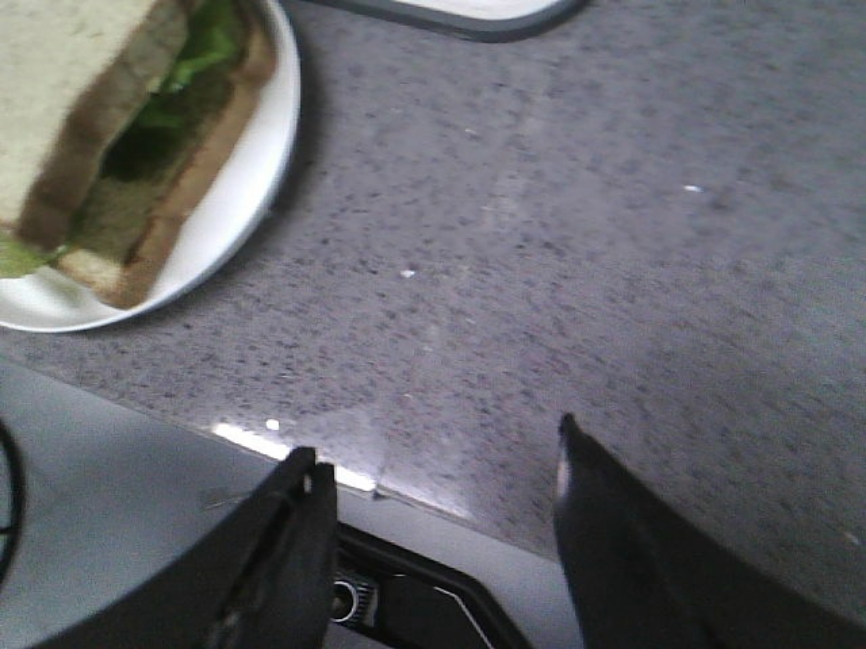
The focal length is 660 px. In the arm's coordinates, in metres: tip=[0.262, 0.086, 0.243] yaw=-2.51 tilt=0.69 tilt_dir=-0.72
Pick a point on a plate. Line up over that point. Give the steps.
Plate: pixel (43, 300)
Spot straight below the gripper: (510, 505)
Gap right in the image: about -0.192 m
Gap up in the image: about 0.088 m
Image right, in the arm's axes = (cos(yaw), sin(yaw)) = (cos(-2.51), sin(-2.51)) = (-0.807, -0.590)
Image up, in the arm's axes = (-sin(yaw), cos(yaw)) = (0.590, -0.807)
Move = gap right * image right + gap up * image up = -0.192 * (-0.807, -0.590) + 0.088 * (0.590, -0.807) = (0.207, 0.042) m
Goal = tip + move = (0.262, 0.086) + (0.207, 0.042) = (0.469, 0.128) m
Length of the move = sqrt(0.207^2 + 0.042^2) = 0.211 m
Lined up before moving (within 0.02 m)? 0.211 >= 0.02, so no
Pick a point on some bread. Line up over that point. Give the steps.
Bread: pixel (83, 61)
Spot straight below the gripper: (510, 505)
Gap right in the image: about -0.132 m
Gap up in the image: about 0.150 m
Image right, in the arm's axes = (cos(yaw), sin(yaw)) = (cos(-2.51), sin(-2.51)) = (-0.807, -0.590)
Image up, in the arm's axes = (-sin(yaw), cos(yaw)) = (0.590, -0.807)
Move = gap right * image right + gap up * image up = -0.132 * (-0.807, -0.590) + 0.150 * (0.590, -0.807) = (0.195, -0.043) m
Goal = tip + move = (0.262, 0.086) + (0.195, -0.043) = (0.457, 0.043) m
Length of the move = sqrt(0.195^2 + (-0.043)^2) = 0.200 m
Lined up before moving (within 0.02 m)? 0.200 >= 0.02, so no
